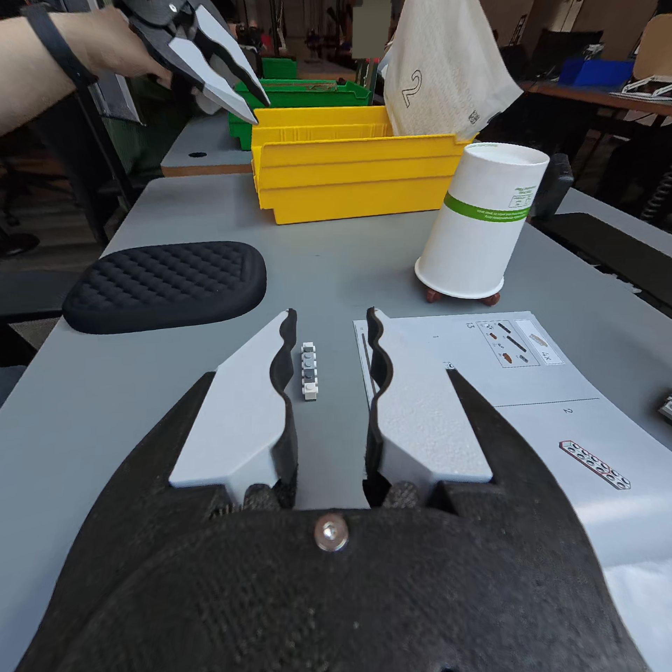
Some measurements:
Query: How far does the camera sit from the instruction sheet near (509, 382) in millimetres? A rough figure will do. Reply in plain English.
Result: Along the camera's viewing axis, the instruction sheet near (509, 382) is 223 mm out.
Query: Checking: how far is the upturned white paper cup near (476, 222) from my camera right now in millimetres? A rough figure will do. Reply in plain English.
Result: From the viewpoint of this photo, the upturned white paper cup near (476, 222) is 229 mm away.
Query: Note to self: check how much farther pixel (666, 14) is from the camera than the black padded cushion near (167, 283). I need it in millimetres. A rough figure will do. Reply in plain English.
Result: The difference in camera distance, pixel (666, 14) minus the black padded cushion near (167, 283), is 920 mm.
Query: Depth of pixel (405, 459) from the viewer in millimetres? A rough figure will do. Reply in plain English.
Result: Relative to the camera, pixel (405, 459) sits at a depth of 67 mm.
Query: What's the range from the camera to the yellow bin near (356, 182) in millimetres? A rough figure will do. Reply in plain English.
Result: The z-distance from the camera to the yellow bin near (356, 182) is 377 mm.
Query: What distance separates pixel (474, 435) from the camera in millimetres? A rough figure will do. Reply in plain English.
Result: The z-distance from the camera to pixel (474, 435) is 72 mm.
